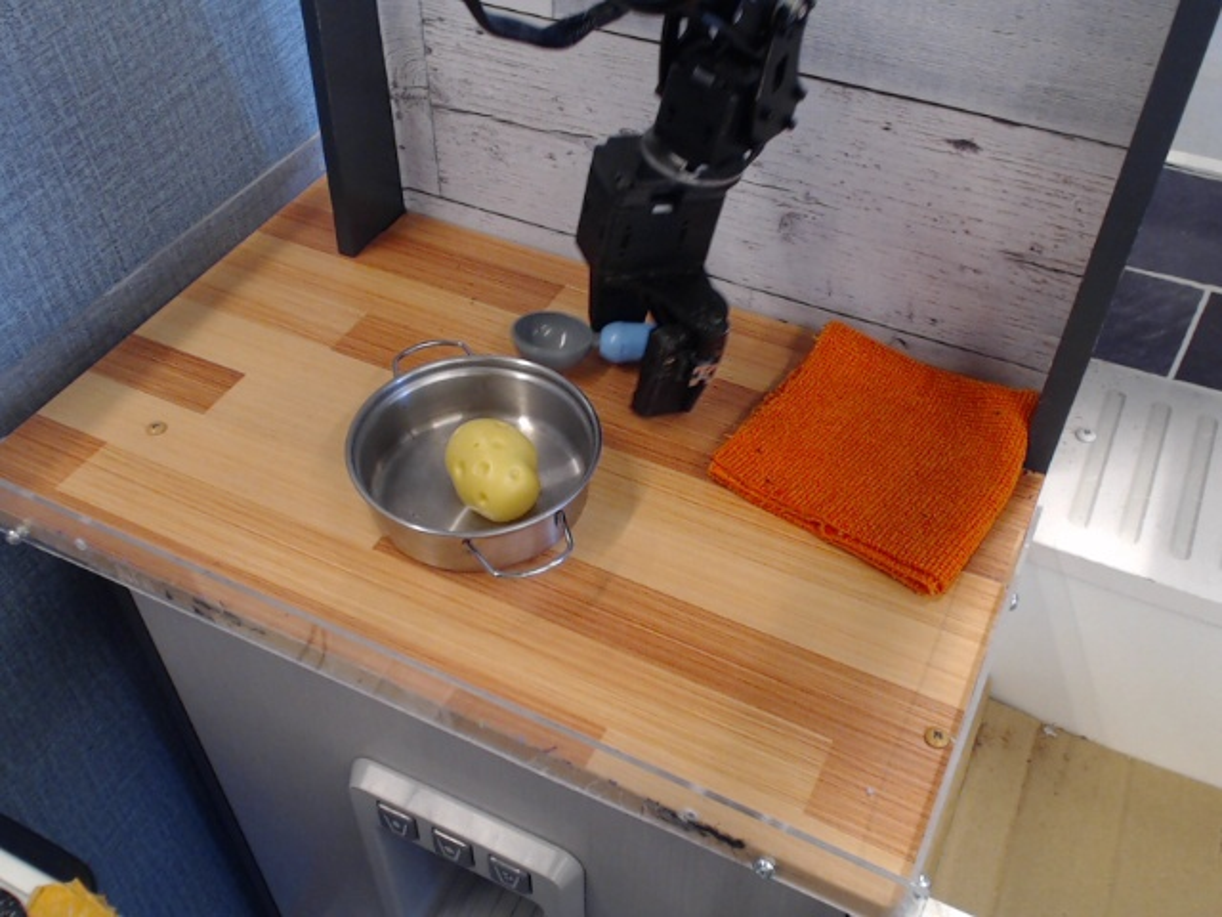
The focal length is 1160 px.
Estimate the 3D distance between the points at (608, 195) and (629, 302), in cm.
9.9
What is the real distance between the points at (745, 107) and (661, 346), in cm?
9.5
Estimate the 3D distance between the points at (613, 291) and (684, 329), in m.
0.071
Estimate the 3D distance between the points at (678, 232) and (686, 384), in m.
0.071
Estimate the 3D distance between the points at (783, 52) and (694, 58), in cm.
3.5
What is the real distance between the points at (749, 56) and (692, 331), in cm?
10.3
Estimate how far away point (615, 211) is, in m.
0.425
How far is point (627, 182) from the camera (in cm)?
42.0
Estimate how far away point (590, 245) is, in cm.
44.9
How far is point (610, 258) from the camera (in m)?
0.440
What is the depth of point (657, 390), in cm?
47.0
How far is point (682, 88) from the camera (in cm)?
41.1
